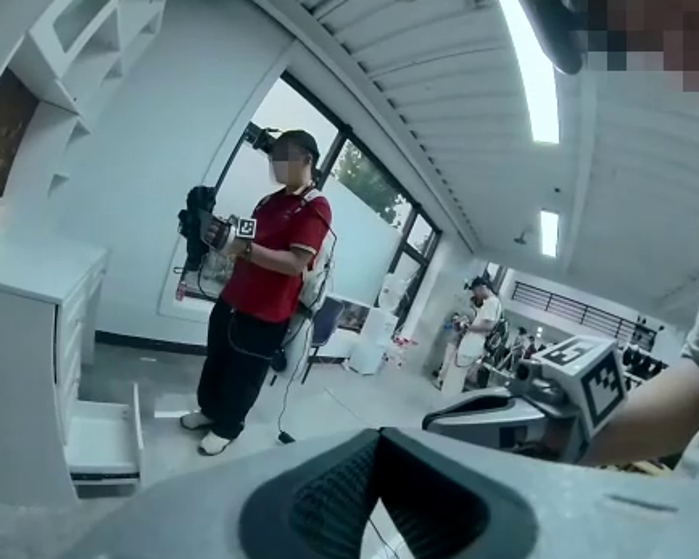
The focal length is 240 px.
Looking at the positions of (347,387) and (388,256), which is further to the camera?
(388,256)

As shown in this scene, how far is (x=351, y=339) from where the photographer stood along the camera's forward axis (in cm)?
316.2

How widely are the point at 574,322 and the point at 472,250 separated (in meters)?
2.413

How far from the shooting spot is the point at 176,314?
171.1 cm

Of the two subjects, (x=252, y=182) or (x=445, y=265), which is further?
(x=445, y=265)

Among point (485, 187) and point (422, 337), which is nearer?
point (485, 187)

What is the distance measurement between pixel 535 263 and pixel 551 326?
4.004 ft

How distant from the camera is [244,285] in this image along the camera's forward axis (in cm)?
103.1

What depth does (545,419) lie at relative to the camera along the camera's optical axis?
5.46 inches

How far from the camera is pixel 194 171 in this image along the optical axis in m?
1.557

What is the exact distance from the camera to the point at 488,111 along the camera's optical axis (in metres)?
1.800

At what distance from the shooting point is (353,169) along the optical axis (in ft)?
9.182

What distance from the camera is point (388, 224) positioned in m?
3.464

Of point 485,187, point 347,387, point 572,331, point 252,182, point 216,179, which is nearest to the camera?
point 216,179

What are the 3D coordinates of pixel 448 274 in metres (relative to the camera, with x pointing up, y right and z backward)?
(0.117, 1.808, -4.228)

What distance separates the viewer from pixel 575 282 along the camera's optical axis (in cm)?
321.7

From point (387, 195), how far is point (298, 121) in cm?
151.8

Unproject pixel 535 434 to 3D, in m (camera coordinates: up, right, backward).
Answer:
(-0.127, 0.153, -0.141)

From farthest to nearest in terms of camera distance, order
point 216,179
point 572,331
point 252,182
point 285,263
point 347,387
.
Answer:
point 572,331
point 347,387
point 252,182
point 216,179
point 285,263

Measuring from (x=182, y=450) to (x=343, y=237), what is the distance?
2.564 m

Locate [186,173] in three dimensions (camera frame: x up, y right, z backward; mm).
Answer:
(754, -1138, -1520)

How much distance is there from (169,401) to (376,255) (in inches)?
113.27

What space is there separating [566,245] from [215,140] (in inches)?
165.68
